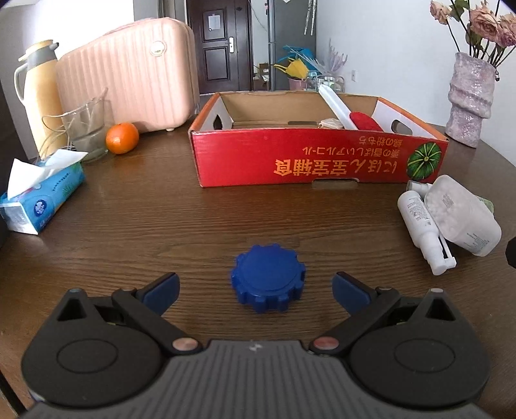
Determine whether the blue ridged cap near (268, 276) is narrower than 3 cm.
no
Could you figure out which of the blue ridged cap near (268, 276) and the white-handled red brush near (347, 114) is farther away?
the white-handled red brush
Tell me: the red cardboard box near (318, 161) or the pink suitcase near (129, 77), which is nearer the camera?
the red cardboard box
